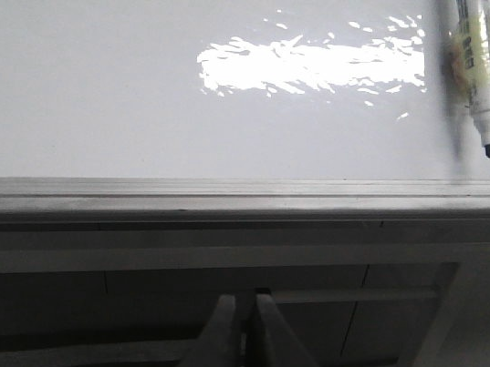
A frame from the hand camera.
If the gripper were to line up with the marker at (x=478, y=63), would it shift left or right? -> right
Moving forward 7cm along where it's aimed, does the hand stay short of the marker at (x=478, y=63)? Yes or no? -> yes
